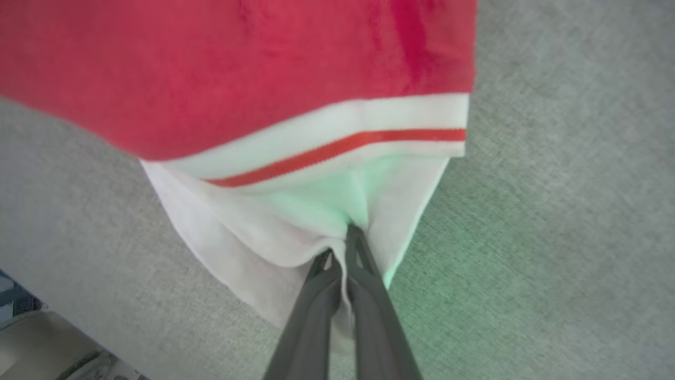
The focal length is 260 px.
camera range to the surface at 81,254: 11 centimetres
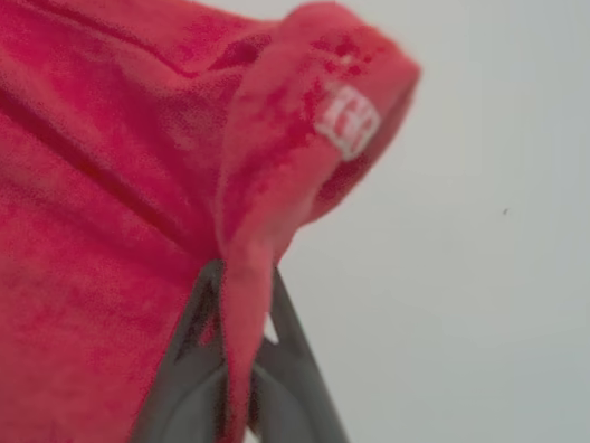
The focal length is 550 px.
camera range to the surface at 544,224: 38 centimetres
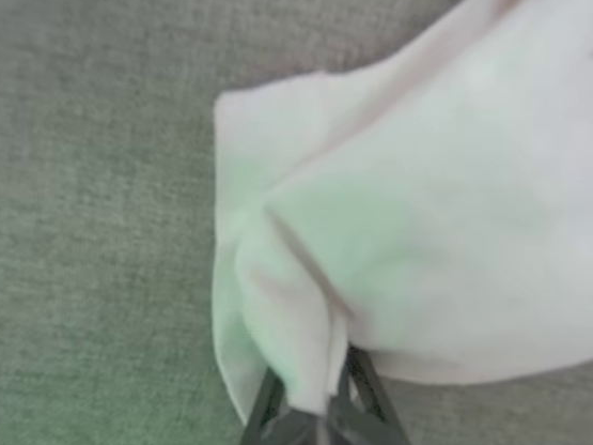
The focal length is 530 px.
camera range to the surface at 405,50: 10 centimetres
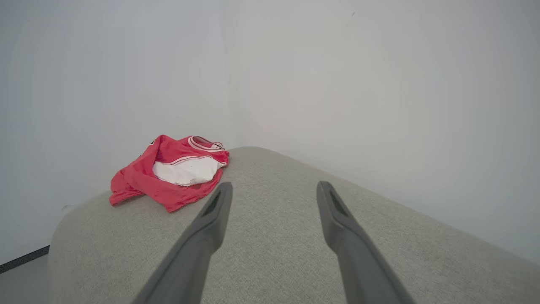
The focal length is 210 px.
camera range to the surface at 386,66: 45 centimetres
